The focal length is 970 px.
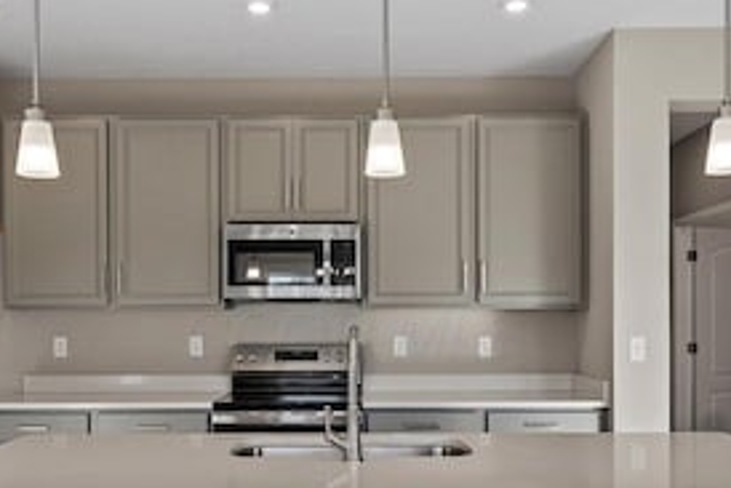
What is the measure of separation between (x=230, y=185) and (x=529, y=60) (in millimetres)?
1613

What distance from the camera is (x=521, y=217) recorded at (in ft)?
16.1

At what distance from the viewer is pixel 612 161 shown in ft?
14.6

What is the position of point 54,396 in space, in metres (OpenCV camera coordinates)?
(-1.64, 0.81, 5.06)

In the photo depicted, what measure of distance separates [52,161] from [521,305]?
2.84m

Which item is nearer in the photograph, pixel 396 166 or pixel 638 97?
pixel 396 166

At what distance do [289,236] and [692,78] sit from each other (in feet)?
6.59

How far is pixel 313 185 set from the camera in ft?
16.2

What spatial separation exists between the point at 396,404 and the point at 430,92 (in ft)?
5.71

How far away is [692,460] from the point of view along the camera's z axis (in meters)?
2.54

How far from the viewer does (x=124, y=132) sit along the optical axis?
16.3ft

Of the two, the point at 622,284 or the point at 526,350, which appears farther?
the point at 526,350

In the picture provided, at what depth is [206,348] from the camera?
519 cm

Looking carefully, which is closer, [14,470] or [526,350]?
[14,470]

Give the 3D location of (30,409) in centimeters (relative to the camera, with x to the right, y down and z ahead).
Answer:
(-156, 78, 448)

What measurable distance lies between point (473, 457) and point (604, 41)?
8.70ft

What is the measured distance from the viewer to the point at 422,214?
4.93 meters

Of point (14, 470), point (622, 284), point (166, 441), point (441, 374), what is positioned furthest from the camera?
point (441, 374)

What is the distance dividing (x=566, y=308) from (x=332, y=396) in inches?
50.6

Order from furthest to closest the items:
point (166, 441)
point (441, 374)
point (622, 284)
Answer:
point (441, 374) > point (622, 284) > point (166, 441)

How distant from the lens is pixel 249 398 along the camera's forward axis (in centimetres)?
493

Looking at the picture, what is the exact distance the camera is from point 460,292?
491 cm

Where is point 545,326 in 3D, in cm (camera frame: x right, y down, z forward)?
(96, 45, 519)
